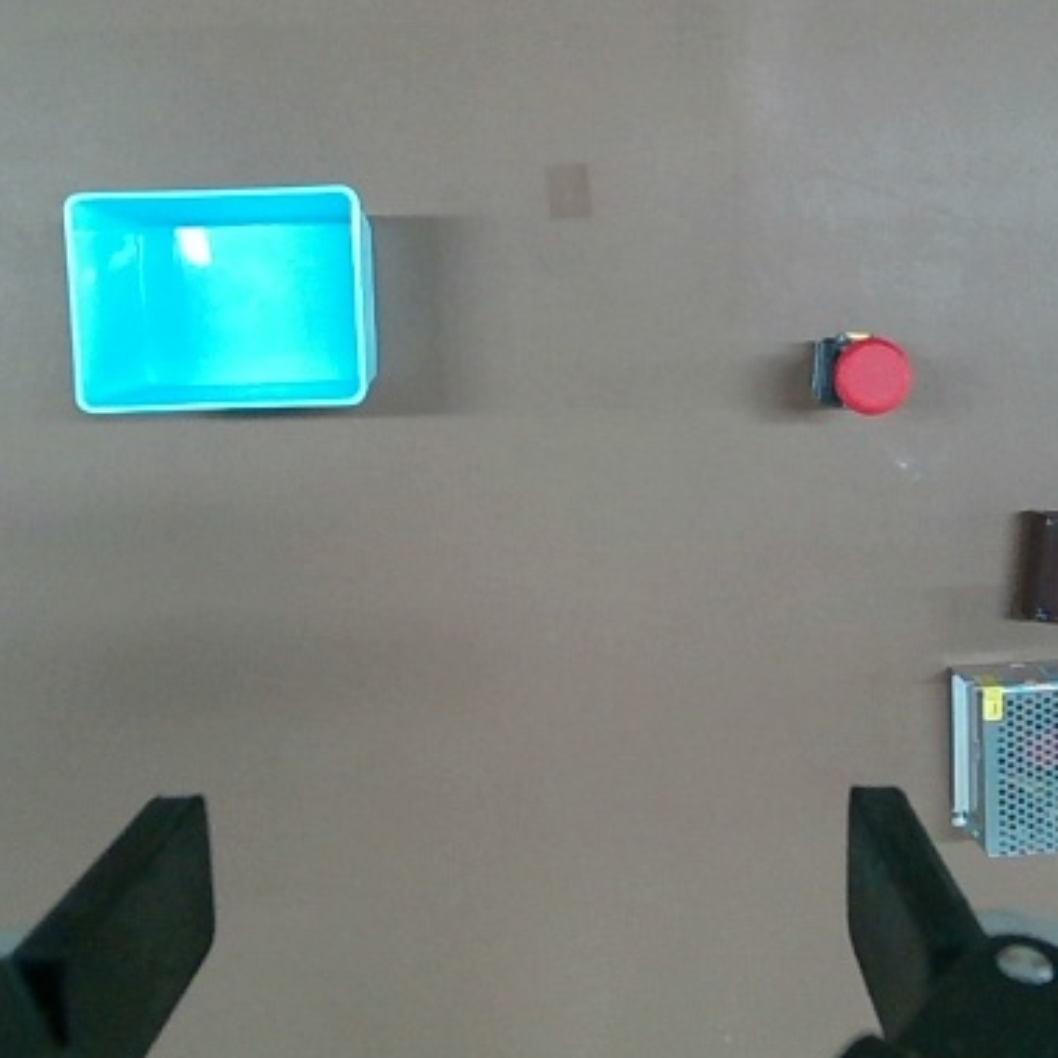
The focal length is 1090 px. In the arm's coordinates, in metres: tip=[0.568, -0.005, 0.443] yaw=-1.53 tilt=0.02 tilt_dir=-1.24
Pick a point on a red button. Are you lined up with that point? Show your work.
Red button: at (869, 375)
Where the gripper would land: (568, 454)
Gap right in the image ≈ 0.152 m
Gap up in the image ≈ 0.045 m
Image right, in the arm's axes = (cos(yaw), sin(yaw)) = (cos(-1.53), sin(-1.53)) = (0.041, -0.999)
Image up, in the arm's axes = (-sin(yaw), cos(yaw)) = (0.999, 0.041)
Move = gap right * image right + gap up * image up = 0.152 * (0.041, -0.999) + 0.045 * (0.999, 0.041) = (0.051, -0.150) m
New position = tip + move = (0.568, -0.005) + (0.051, -0.150) = (0.619, -0.155) m
Length of the move = sqrt(0.051^2 + (-0.150)^2) = 0.158 m
Lined up (within 0.02 m)? 0.158 >= 0.02, so no
